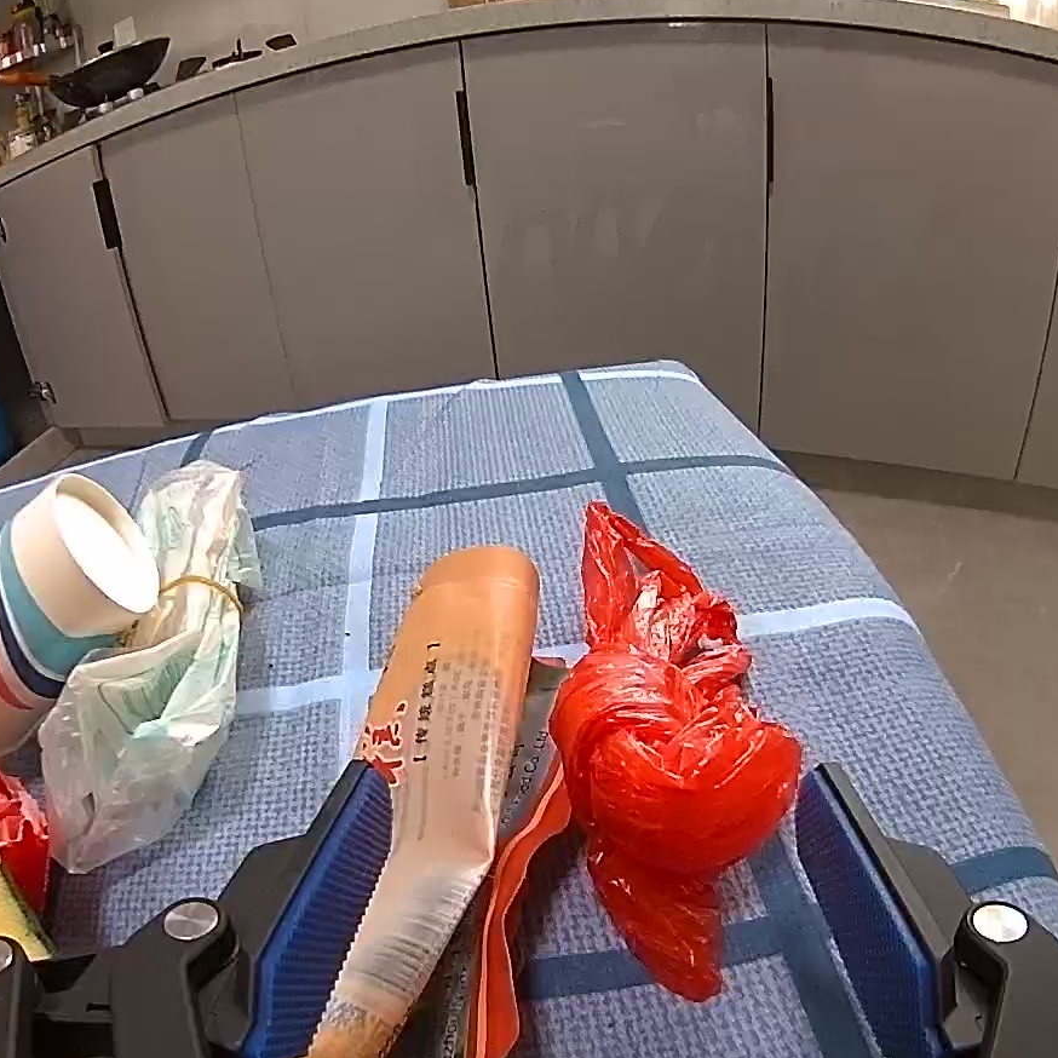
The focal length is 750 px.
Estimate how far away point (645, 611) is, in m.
0.197
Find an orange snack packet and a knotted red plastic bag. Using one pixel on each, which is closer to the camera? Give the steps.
Orange snack packet: at (423, 797), depth ≈ 16.4 cm
Knotted red plastic bag: at (672, 760), depth ≈ 14.0 cm
Comparison: 14.0 < 16.4
Closer: knotted red plastic bag
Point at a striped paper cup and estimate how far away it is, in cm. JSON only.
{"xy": [6, 626], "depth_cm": 17.1}
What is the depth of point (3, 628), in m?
0.171
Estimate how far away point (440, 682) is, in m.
0.176
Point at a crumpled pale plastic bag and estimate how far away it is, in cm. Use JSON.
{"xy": [150, 688], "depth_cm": 18.7}
